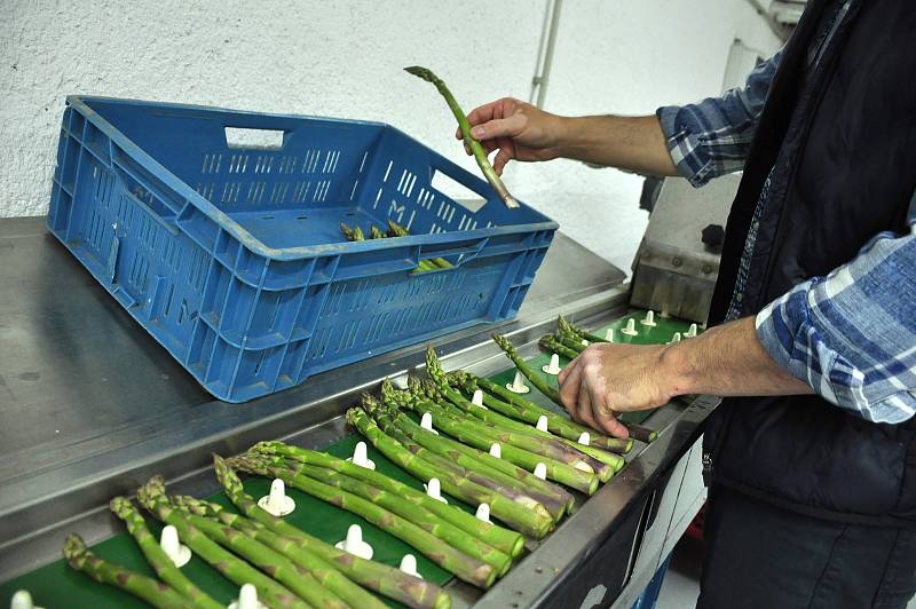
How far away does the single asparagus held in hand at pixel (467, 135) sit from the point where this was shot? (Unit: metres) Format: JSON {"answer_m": 1.134}
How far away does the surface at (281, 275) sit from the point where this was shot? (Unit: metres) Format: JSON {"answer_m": 0.853}
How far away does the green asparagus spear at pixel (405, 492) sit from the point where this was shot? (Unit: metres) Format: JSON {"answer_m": 0.821}
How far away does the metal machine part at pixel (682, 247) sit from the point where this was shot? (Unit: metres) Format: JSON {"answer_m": 1.425}
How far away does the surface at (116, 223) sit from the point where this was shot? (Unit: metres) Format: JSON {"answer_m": 0.965}
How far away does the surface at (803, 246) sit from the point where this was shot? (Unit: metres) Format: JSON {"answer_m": 0.867}
